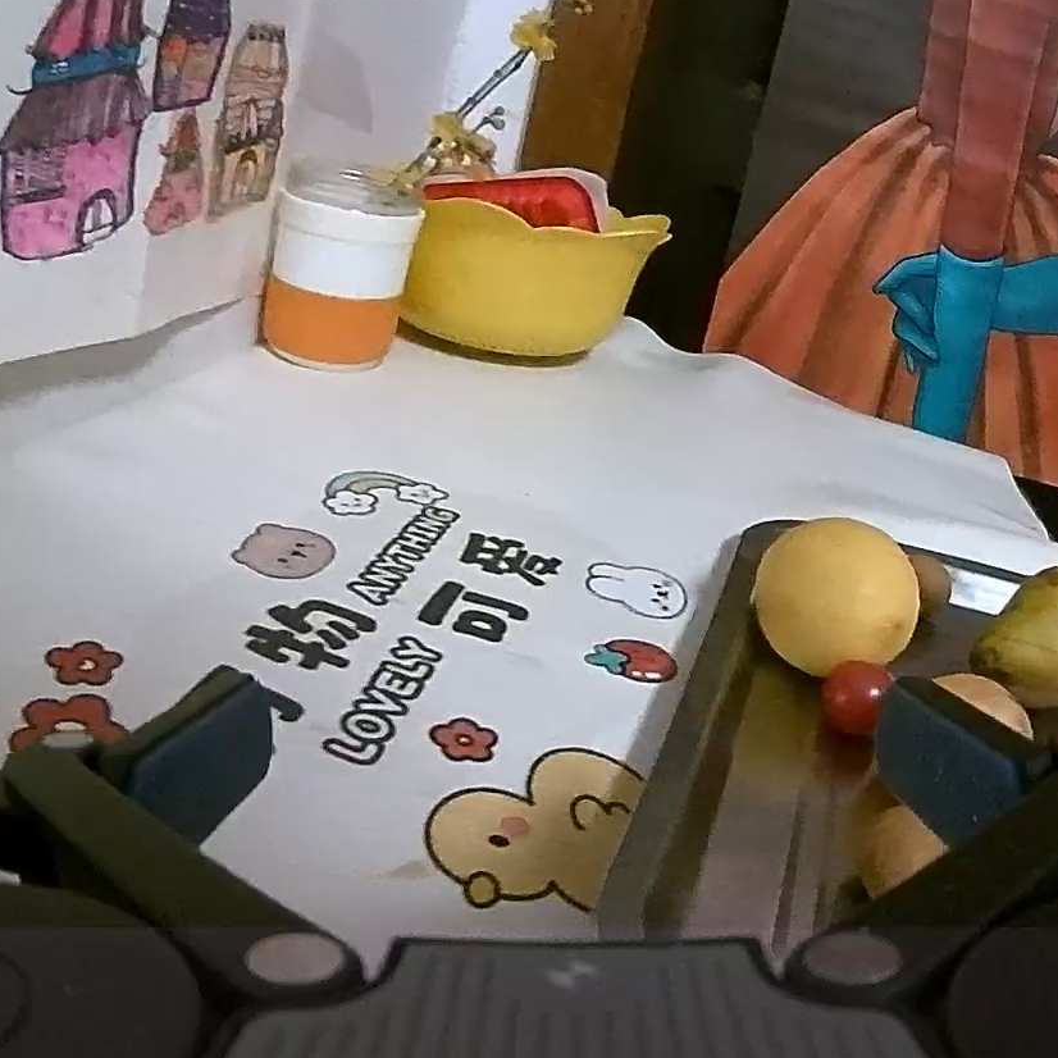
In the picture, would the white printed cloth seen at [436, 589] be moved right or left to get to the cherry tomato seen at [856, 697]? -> right
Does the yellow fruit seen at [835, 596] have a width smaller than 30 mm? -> No.
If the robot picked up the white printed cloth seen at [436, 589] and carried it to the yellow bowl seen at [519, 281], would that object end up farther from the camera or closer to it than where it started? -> farther
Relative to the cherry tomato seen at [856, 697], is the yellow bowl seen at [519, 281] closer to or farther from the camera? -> farther
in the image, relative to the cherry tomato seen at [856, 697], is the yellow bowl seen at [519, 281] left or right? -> left
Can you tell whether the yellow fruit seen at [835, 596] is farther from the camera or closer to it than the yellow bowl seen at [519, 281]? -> closer
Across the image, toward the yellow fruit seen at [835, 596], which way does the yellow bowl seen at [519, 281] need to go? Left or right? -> right
